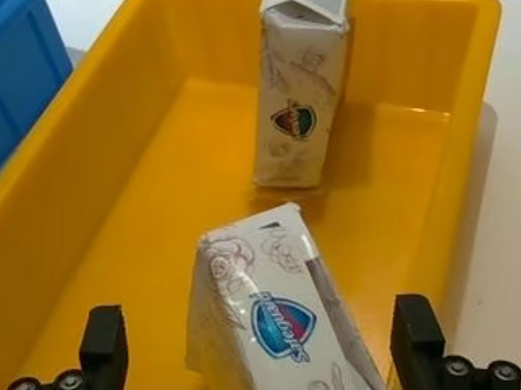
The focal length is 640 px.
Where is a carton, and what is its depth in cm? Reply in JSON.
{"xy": [304, 23], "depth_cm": 23.8}
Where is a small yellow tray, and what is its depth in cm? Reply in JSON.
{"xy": [136, 162], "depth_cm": 34.1}
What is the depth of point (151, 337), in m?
0.28
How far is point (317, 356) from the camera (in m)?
0.15
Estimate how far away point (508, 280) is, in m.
0.28
